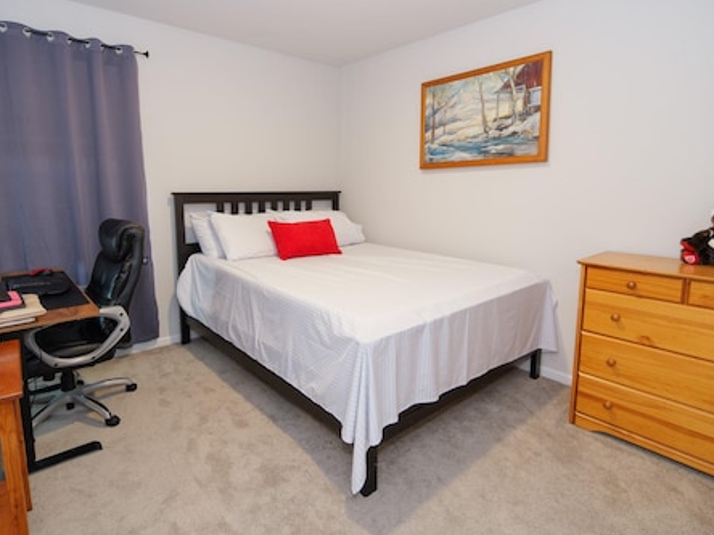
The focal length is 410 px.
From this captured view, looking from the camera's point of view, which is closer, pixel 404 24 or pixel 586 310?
pixel 586 310

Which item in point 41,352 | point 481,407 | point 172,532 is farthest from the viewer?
point 481,407

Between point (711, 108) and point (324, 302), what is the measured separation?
2139 mm

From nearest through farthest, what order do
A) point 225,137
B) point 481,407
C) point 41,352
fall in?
point 41,352, point 481,407, point 225,137

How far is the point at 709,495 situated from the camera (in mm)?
1818

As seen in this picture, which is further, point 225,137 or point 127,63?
point 225,137

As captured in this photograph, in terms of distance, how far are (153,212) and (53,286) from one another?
3.45 ft

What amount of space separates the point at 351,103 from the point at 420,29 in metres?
1.08

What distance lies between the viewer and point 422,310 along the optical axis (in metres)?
1.88

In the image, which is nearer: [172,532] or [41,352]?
[172,532]

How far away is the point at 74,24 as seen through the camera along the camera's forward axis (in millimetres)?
2520

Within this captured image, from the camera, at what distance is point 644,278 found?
1955 mm

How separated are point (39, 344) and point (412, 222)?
265 cm

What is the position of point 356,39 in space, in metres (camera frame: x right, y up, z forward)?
(-0.01, 1.83, 3.18)

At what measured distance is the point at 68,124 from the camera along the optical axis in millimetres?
2495

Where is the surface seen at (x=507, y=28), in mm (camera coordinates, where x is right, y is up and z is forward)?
(1002, 1607, 2689)

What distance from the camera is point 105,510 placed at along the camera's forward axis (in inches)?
65.6

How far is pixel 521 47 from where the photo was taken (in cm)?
264

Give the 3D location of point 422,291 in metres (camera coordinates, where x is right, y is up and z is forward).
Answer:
(0.33, -0.12, 2.12)

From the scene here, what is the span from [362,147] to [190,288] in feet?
6.59

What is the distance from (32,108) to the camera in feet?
7.80

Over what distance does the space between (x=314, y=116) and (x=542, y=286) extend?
2533 mm

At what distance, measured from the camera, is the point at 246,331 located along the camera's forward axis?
239cm
